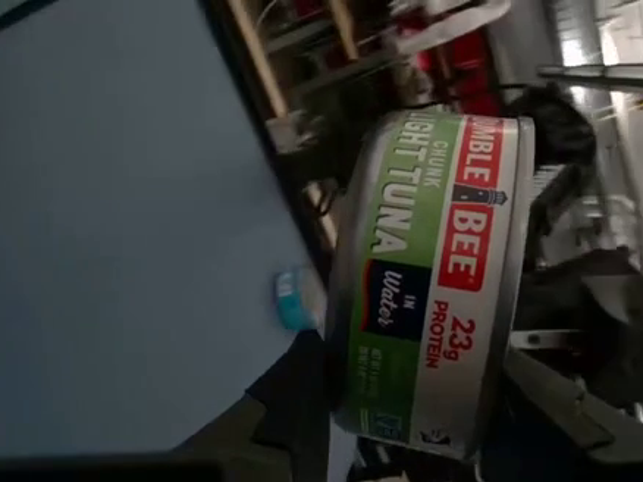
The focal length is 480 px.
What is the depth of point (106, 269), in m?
0.338
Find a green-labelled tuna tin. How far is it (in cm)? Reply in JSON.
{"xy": [438, 200], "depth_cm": 8.5}
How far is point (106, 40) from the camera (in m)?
0.412
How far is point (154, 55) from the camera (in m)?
0.481
